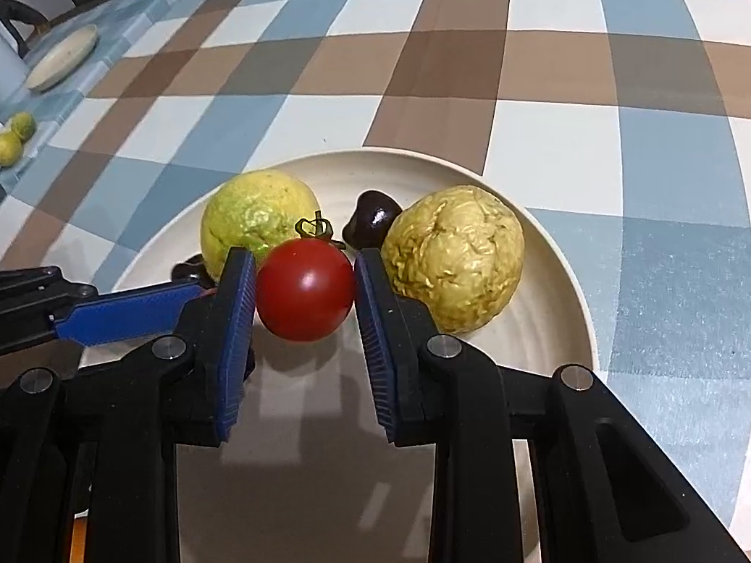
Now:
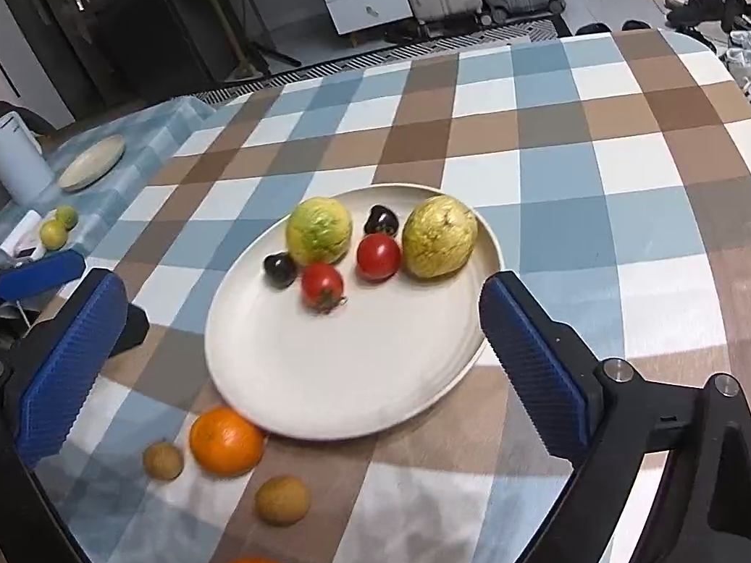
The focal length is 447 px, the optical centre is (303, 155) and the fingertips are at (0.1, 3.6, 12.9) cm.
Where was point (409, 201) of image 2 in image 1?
[424, 186]
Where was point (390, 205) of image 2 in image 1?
[394, 190]
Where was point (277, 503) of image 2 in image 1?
out of view
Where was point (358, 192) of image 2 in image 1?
[343, 156]
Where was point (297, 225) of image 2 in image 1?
[215, 229]
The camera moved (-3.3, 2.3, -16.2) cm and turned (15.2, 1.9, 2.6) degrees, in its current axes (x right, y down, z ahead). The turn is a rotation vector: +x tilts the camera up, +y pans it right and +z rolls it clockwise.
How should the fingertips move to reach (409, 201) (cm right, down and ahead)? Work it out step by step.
Match in image 1: (424, 186)
Lens distortion: small
Corrected for the turn = (424, 186) rotated by (-15.2, -1.9, -2.6) degrees = (418, 304)
Parallax in y = 304 - 201 = 103 px
Pixels from centre = 304 - 155 = 149 px
Depth = (focal length × move down - pixels from centre × move ahead) / parallax = (447 × 2.3 - 149 × (-16.2)) / 103 = (1028.1 - (-2413.8)) / 103 = 3441.9 / 103 = 33.4 cm
Right of the camera ≈ 8.2 cm
Down from the camera ≈ 3.5 cm
From the fingertips = (right, down, depth) - fingertips = (8.2, 3.5, 33.4) - (0.1, 3.6, 12.9) = (8.1, -0.1, 20.5) cm
Between the fingers? no
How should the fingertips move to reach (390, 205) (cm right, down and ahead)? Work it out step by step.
Match in image 1: (394, 190)
Lens distortion: small
Corrected for the turn = (394, 190) rotated by (-15.2, -1.9, -2.6) degrees = (388, 310)
Parallax in y = 310 - 205 = 105 px
Pixels from centre = 310 - 155 = 155 px
Depth = (focal length × move down - pixels from centre × move ahead) / parallax = (447 × 2.3 - 155 × (-16.2)) / 105 = (1028.1 - (-2511)) / 105 = 3539.1 / 105 = 33.7 cm
Right of the camera = (x - centre x) × depth / focal length = (390 - 303) × 33.7 / 447 = 6.6 cm
Down from the camera = (y - centre y) × depth / focal length = (205 - 155) × 33.7 / 447 = 3.8 cm
From the fingertips = (right, down, depth) - fingertips = (6.6, 3.8, 33.7) - (0.1, 3.6, 12.9) = (6.5, 0.2, 20.8) cm
Between the fingers? no
